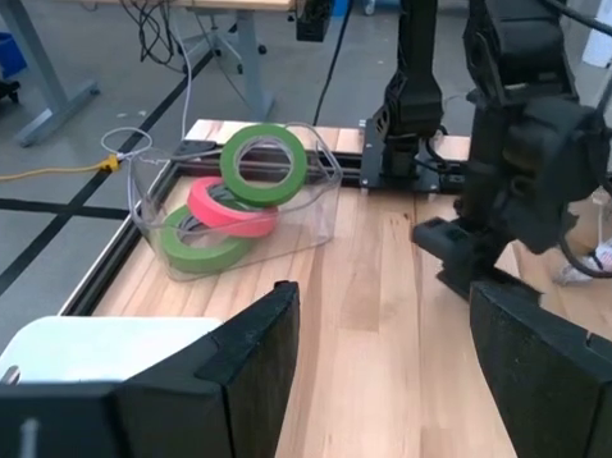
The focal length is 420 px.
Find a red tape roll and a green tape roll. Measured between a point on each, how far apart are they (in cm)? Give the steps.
Red tape roll: at (240, 220), depth ≈ 52.7 cm
Green tape roll: at (260, 196), depth ≈ 56.6 cm
Offset across the image ≈ 3.8 cm
Depth offset = 56.6 − 52.7 = 3.9 cm
Total distance = √(offset across the image² + depth offset²) = √(3.8² + 3.9²) = 5.4 cm
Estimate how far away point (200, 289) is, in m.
0.522
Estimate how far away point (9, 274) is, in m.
1.596
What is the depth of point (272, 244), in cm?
56.1
